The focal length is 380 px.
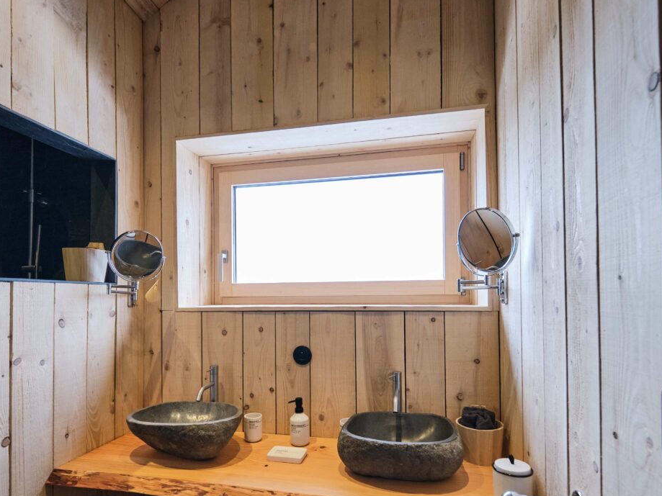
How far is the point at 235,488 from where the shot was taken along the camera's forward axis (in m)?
1.01

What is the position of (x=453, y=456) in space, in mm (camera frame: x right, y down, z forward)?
(330, 569, 992)

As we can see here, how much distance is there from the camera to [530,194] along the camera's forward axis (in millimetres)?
1009

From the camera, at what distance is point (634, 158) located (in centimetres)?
54

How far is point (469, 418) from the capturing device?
1.22 meters

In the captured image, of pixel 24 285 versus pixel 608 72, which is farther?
pixel 24 285

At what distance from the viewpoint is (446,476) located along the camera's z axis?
1.00 m

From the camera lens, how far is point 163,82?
1.68 meters

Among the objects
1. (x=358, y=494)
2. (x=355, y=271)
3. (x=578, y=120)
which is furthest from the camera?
(x=355, y=271)

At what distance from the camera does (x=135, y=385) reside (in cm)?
150

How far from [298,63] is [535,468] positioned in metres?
1.56

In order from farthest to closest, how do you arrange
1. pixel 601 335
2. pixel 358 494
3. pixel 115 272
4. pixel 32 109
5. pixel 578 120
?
pixel 115 272, pixel 32 109, pixel 358 494, pixel 578 120, pixel 601 335

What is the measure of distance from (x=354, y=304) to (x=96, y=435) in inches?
43.9

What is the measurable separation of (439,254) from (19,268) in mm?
1652

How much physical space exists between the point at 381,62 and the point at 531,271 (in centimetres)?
96

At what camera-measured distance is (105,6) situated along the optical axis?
1.52 meters

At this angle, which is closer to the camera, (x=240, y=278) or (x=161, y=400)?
(x=161, y=400)

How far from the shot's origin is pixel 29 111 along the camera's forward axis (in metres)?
1.18

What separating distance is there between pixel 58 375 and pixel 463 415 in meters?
1.35

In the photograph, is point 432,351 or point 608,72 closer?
point 608,72

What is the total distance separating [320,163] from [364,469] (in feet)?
4.23

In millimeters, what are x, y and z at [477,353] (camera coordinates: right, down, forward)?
(521, 389, 1349)

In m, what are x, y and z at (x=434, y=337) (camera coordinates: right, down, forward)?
(0.38, 0.34, 1.39)
